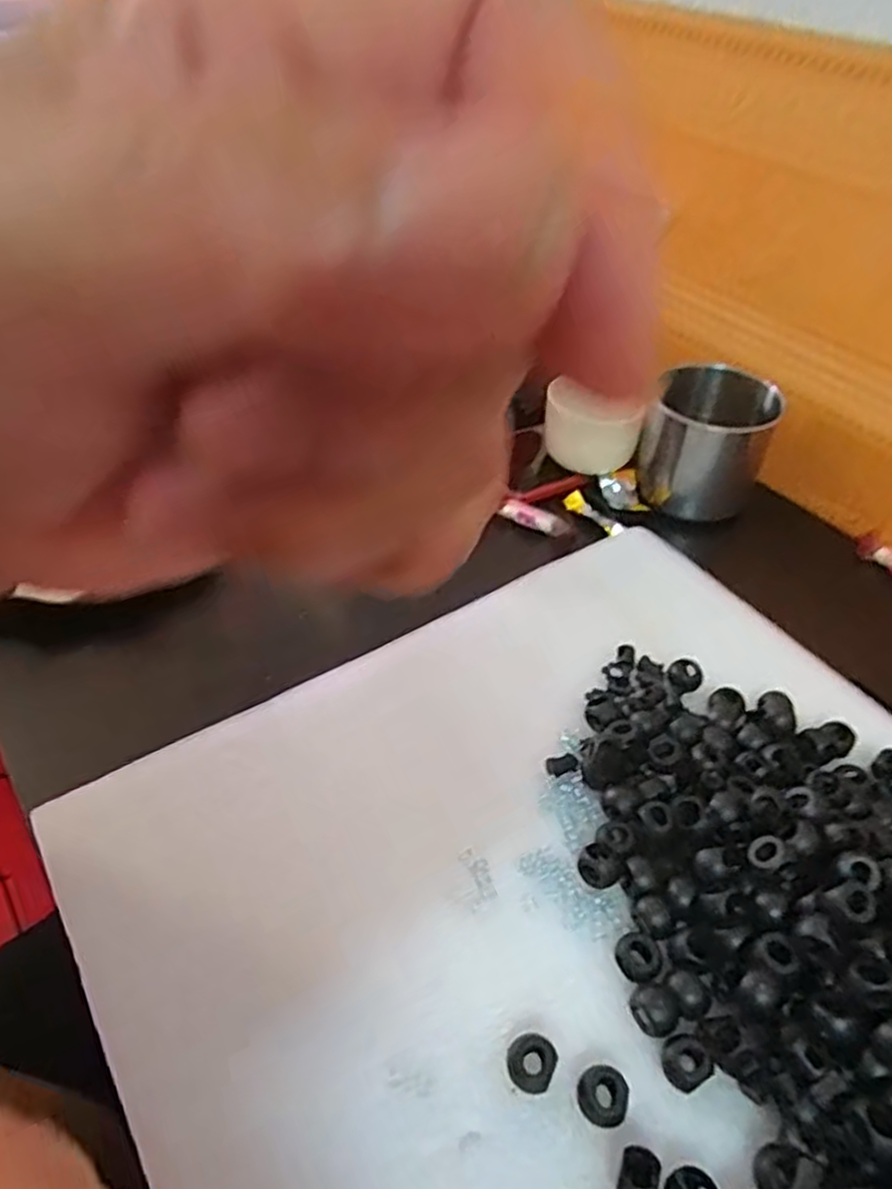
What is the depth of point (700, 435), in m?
0.469
